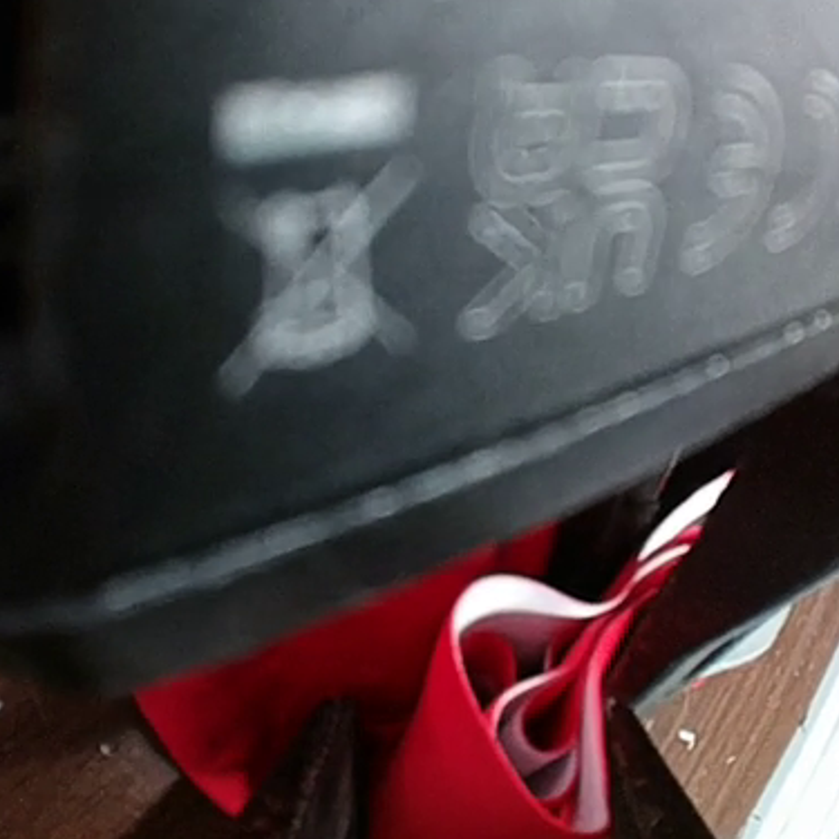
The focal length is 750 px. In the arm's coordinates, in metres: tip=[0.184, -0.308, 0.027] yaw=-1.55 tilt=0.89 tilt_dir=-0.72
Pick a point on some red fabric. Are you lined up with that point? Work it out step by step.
Red fabric: at (229, 721)
Spot straight below the gripper: (383, 695)
Gap right in the picture ≈ -0.028 m
Gap up in the picture ≈ 0.002 m
Picture right, in the arm's axes = (cos(yaw), sin(yaw)) = (cos(-1.55), sin(-1.55)) = (0.021, -1.000)
Picture up, in the arm's axes = (-sin(yaw), cos(yaw)) = (1.000, 0.021)
Move = gap right × picture right + gap up × picture up = -0.028 × (0.021, -1.000) + 0.002 × (1.000, 0.021) = (0.001, 0.028) m
Target = tip + move = (0.184, -0.308) + (0.001, 0.028) = (0.185, -0.280) m
Length of the move = √(0.001² + 0.028²) = 0.028 m
Lined up (within 0.02 m)? 0.028 ≥ 0.02, so no
